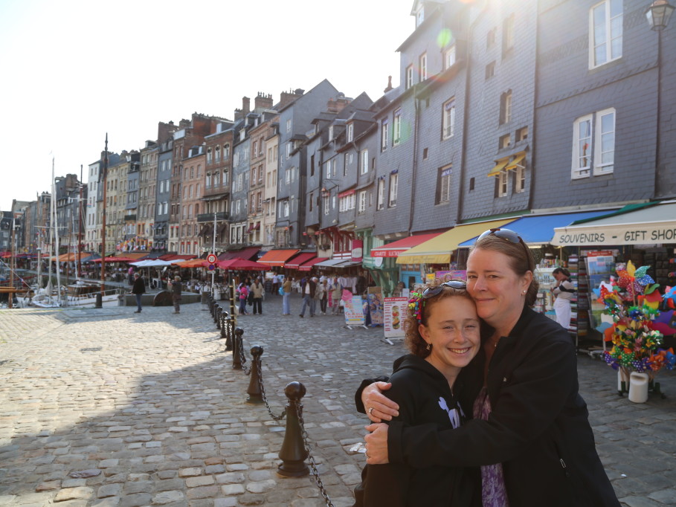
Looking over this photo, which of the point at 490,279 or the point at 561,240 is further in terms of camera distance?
the point at 561,240

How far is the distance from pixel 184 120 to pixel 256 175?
2283 cm

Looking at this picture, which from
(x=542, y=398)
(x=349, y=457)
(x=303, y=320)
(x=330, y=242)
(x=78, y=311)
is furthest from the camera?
(x=330, y=242)

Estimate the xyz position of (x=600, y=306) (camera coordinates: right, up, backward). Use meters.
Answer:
(5.71, -1.16, -11.07)

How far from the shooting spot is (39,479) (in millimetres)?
4671

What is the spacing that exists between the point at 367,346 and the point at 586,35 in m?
9.77

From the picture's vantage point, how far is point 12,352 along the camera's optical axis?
12.7m

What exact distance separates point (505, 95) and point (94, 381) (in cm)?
1424

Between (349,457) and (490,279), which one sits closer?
(490,279)

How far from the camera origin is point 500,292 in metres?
2.11

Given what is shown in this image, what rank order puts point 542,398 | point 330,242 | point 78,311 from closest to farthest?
point 542,398
point 78,311
point 330,242

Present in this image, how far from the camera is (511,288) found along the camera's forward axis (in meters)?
2.13

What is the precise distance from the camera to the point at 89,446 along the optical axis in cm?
561

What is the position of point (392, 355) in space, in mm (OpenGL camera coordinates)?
(1228, -2310, -11570)

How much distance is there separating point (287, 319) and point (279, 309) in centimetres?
492

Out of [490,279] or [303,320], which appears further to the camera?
[303,320]

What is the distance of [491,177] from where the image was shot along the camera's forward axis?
16.6 meters

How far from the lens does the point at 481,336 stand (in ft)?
7.55

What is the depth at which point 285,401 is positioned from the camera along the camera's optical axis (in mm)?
7641

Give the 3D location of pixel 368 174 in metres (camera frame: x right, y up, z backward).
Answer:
(1.73, 4.50, -29.09)

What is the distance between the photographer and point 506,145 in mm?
16302

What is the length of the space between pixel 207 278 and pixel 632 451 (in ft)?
150

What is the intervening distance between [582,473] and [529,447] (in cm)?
21
